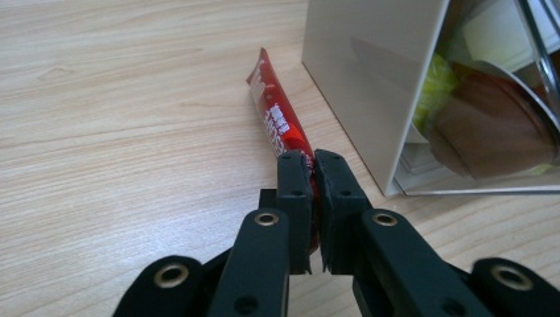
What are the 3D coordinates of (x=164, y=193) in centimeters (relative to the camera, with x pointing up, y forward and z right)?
(-1.9, 15.0, -6.0)

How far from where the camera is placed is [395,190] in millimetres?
158

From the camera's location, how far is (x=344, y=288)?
5.10 inches

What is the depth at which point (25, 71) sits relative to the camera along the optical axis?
0.20m

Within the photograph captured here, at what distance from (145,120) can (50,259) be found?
0.09m

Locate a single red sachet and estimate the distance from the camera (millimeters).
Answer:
(278, 115), 136 millimeters

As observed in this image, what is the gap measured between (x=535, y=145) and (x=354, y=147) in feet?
0.29

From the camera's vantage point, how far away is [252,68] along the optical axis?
214mm

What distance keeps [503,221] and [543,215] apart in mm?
24

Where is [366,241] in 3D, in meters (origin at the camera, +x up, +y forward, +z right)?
(-0.019, 0.065, 0.020)

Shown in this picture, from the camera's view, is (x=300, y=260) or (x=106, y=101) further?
(x=106, y=101)

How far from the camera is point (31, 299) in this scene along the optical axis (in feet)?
0.39

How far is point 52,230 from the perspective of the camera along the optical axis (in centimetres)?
13.5

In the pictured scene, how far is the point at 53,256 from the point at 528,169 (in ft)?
0.66

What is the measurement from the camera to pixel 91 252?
13.1cm

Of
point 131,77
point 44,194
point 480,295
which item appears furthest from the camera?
point 131,77

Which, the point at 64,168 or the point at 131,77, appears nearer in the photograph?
the point at 64,168

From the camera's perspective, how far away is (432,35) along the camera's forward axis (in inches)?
4.03
